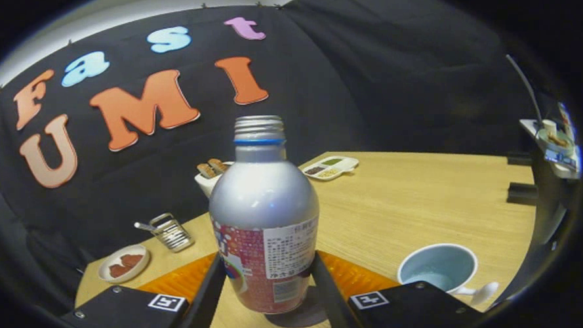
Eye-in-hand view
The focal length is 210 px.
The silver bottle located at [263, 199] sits 0.10 metres from the camera.
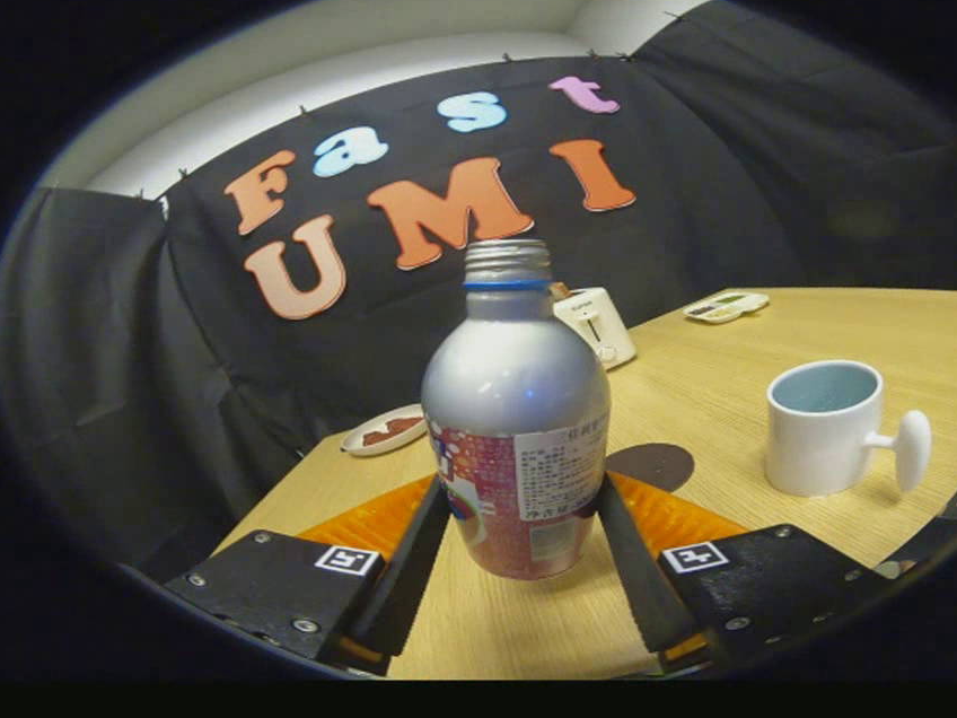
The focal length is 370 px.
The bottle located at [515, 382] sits 0.10 metres from the camera.
